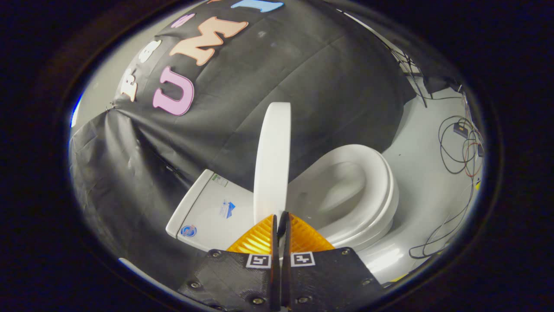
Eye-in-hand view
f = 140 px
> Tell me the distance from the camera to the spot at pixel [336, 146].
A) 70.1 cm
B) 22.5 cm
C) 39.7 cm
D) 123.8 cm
A
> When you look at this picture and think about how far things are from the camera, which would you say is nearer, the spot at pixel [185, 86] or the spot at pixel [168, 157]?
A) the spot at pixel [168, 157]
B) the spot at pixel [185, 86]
B
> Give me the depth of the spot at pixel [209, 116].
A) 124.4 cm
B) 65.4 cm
B
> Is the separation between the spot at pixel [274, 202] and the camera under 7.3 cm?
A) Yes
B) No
B
